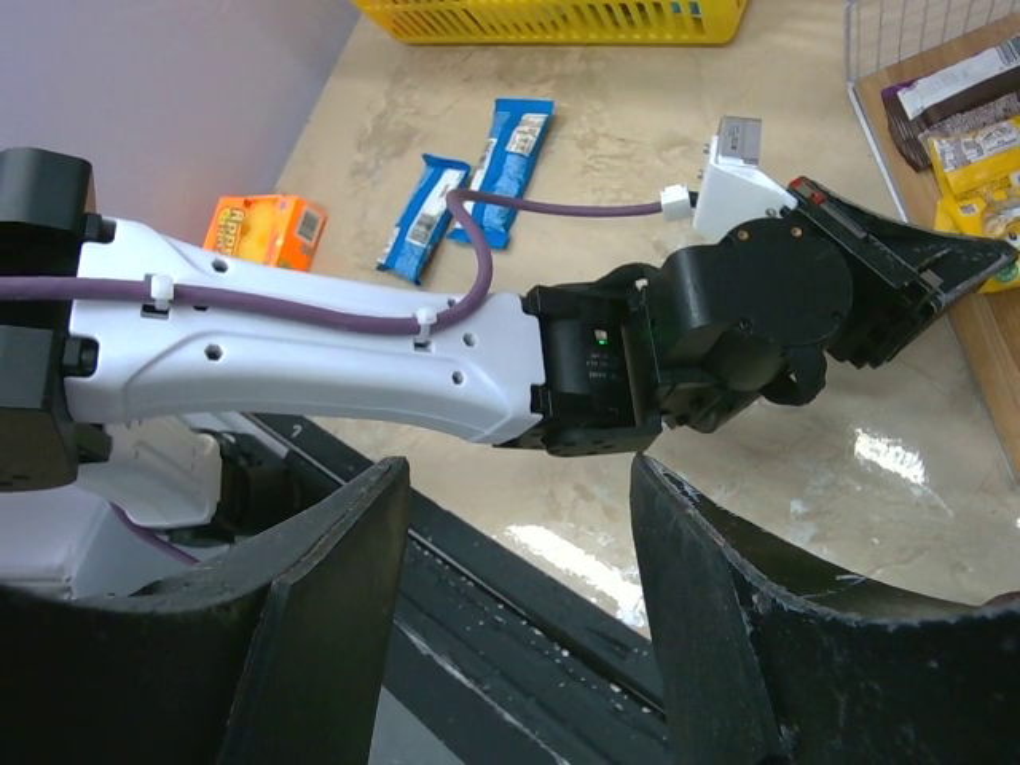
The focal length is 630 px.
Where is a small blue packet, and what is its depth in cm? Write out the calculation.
Pixel: (419, 230)
Edge pixels: (399, 274), (448, 160)
Size in the image = √((448 − 399)² + (274 − 160)²) = 124 px
True size ≈ 11.9 cm
Distance from the camera = focal length × true size / size in the image = 630 × 11.9 / 124 = 60.5 cm
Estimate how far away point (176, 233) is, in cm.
70.0
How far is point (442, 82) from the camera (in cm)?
64.6
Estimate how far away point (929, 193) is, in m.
0.39
